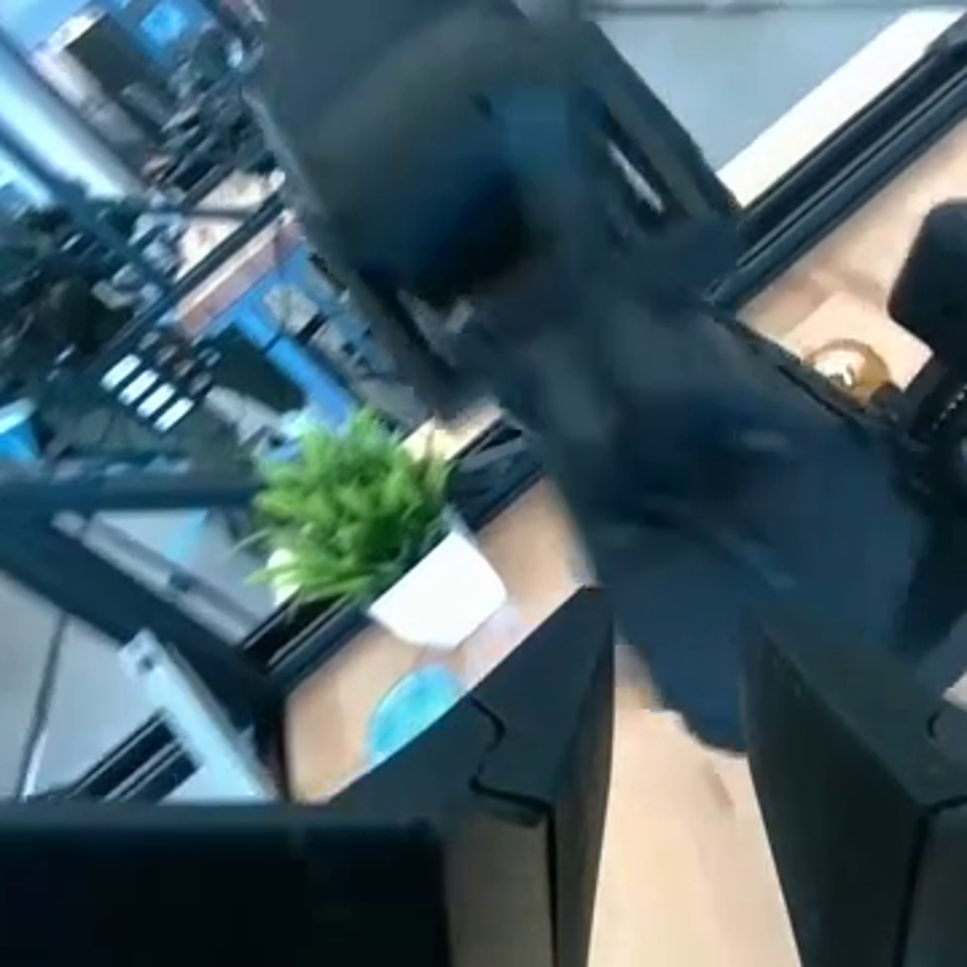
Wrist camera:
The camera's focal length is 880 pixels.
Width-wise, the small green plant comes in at 0.104 m.
